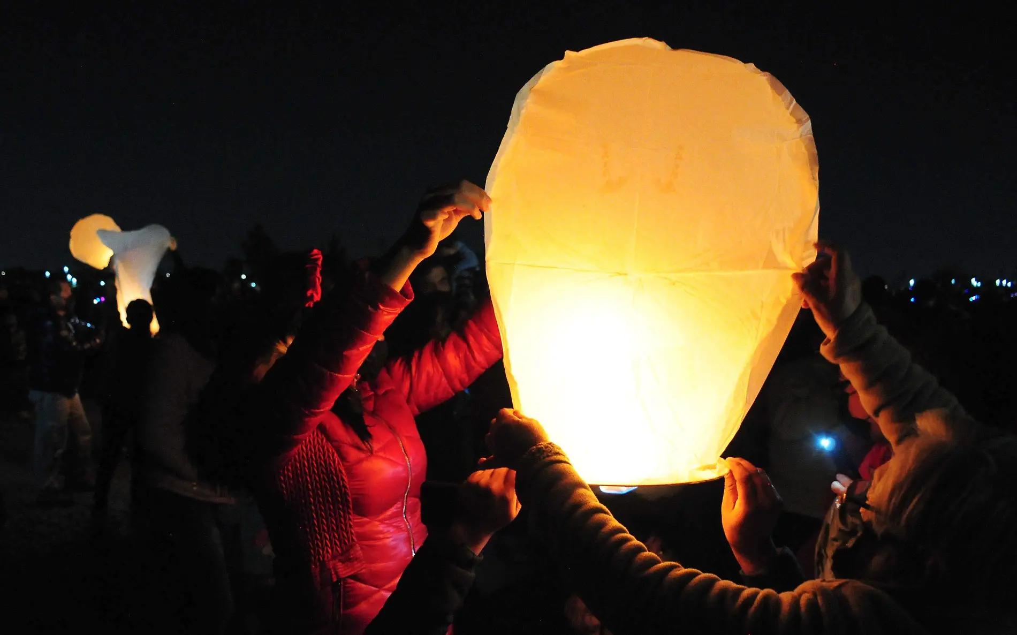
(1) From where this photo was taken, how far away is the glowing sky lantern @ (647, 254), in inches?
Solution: 54.6 inches.
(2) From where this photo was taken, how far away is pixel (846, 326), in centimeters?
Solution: 159.4 centimeters.
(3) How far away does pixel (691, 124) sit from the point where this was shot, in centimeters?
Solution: 136.9 centimeters.
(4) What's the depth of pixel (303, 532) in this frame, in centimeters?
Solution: 194.1 centimeters.
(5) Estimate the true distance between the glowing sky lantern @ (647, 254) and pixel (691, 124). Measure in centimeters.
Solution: 24.0 centimeters.
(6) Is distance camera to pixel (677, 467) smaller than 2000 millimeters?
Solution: Yes.
